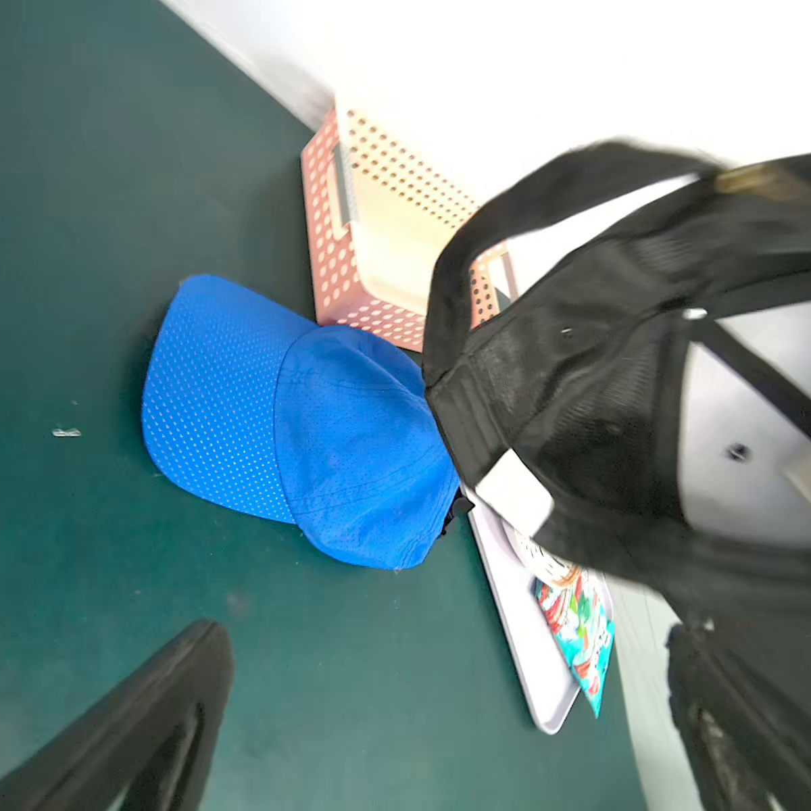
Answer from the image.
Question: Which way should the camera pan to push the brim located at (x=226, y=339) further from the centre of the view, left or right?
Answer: right

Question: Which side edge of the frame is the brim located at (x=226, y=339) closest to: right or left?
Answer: left

